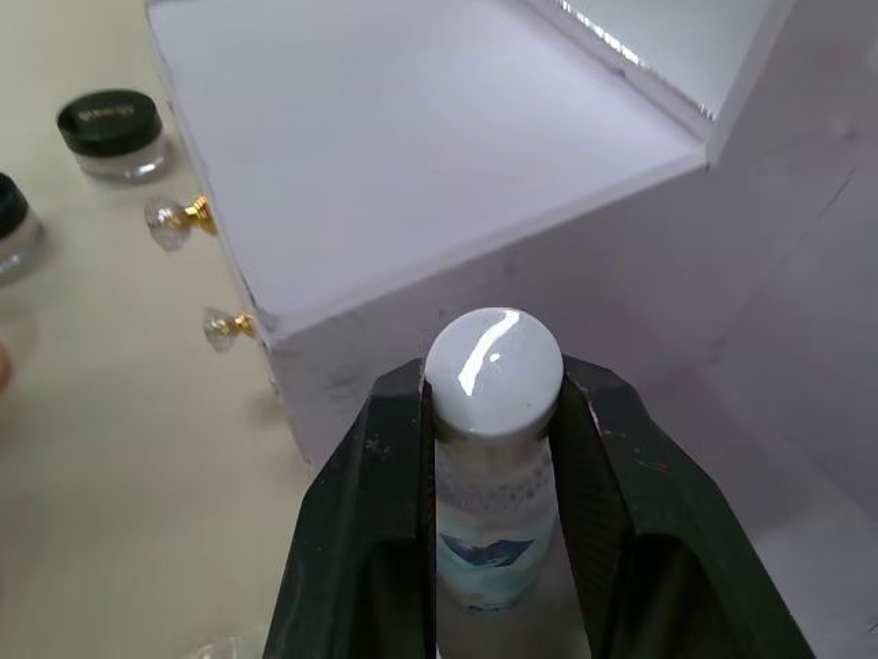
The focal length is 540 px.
Input: Numbering them 1 and 2 from the left in this photo, which gets number 1, the bottle at pixel (495, 364) or the compact at pixel (111, 126)?
Output: the compact
Input: Which way do you tap the bottle at pixel (495, 364), left or right in this view, to close the gap between it and the compact at pixel (111, 126)?
Output: left
